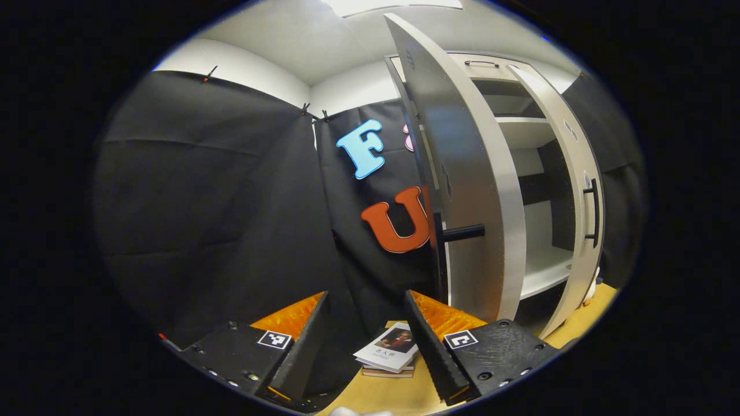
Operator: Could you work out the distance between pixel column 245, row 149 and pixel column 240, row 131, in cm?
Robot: approximately 9.0 cm
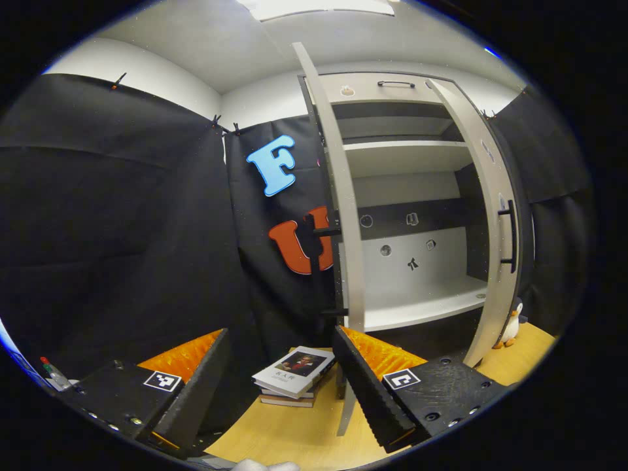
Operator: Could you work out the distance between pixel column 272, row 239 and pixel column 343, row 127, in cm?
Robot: approximately 72.0 cm
